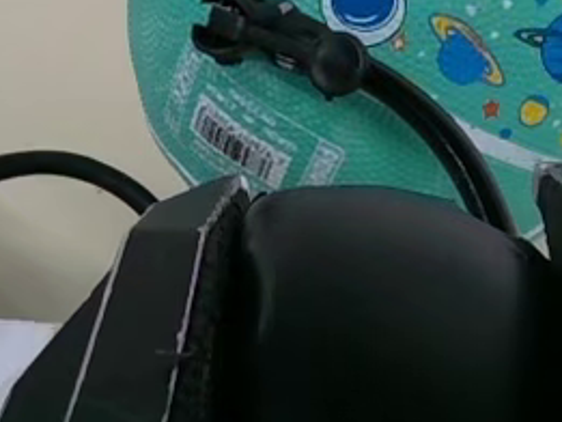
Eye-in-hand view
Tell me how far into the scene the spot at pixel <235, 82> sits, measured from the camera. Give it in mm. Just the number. 229
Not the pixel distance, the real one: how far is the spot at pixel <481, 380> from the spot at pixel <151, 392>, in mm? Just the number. 28
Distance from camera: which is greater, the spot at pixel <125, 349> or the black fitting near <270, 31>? black fitting near <270, 31>
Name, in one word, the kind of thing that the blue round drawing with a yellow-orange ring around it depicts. Planet
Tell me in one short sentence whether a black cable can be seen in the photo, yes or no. Yes, a black cable can be seen.
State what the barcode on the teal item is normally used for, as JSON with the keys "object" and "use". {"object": "barcode", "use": "identifying a product when scanned"}
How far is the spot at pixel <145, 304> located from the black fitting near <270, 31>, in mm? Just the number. 137
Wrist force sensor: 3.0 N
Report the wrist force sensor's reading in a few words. 3.0 N
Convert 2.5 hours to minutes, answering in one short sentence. 2.5 hours is 150 minutes.
